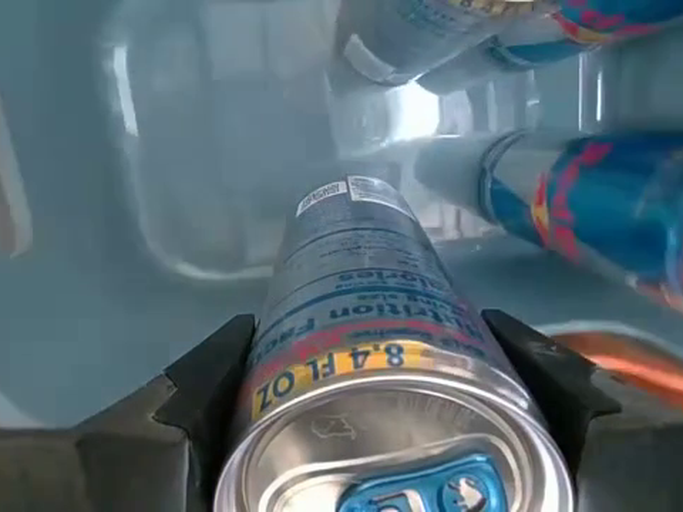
is the point at column 554, row 164 nearer to camera compared to the blue can at column 374, row 354
Return JSON.
Answer:
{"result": false}
Not the pixel distance, the real one: how far is the point at column 515, row 398 from the blue can at column 374, row 354? In inches, please. Return JSON.
Answer:
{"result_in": 0.8}
closer one? the point at column 76, row 221 / the point at column 561, row 488
Return JSON.
Answer:
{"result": "point at column 561, row 488"}
dist the point at column 561, row 488 to the point at column 141, row 260? In inches, please. Return JSON.
Answer:
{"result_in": 8.4}
nearer the camera? the point at column 9, row 23 or the point at column 141, row 260
Return JSON.
Answer:
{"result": "point at column 9, row 23"}
